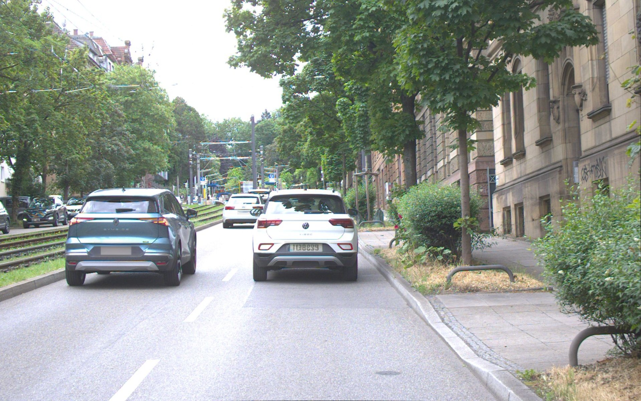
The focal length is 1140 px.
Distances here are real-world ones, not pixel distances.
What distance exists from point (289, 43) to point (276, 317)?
34.9 feet

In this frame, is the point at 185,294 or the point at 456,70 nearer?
the point at 456,70

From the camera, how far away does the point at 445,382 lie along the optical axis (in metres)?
9.30

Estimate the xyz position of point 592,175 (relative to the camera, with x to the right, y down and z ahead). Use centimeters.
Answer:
(499, -38, 2084)

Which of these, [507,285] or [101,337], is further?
[507,285]

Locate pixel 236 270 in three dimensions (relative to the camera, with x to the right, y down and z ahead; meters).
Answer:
(-1.60, 1.43, 22.27)

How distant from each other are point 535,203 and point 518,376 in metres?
18.1

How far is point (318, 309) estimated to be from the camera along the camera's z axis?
49.4 feet

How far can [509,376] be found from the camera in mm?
8822

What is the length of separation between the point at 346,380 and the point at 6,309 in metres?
7.00

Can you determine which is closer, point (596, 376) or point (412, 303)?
point (596, 376)

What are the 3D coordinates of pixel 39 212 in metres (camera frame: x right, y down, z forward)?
(-15.39, 0.88, 63.10)

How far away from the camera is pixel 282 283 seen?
19.3 meters

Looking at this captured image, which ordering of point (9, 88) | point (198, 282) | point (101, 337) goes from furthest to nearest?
1. point (9, 88)
2. point (198, 282)
3. point (101, 337)

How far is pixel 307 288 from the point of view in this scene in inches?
714

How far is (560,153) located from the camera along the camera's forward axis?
2397cm

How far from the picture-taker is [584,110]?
22.7 meters

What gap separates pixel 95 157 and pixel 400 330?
68.2 m

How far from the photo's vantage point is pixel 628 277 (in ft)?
19.7

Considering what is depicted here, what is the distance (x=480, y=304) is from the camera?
14.0 m

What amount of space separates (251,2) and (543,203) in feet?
25.6

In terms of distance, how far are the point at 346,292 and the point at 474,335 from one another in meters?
5.90

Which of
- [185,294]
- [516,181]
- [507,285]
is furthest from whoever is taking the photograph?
[516,181]
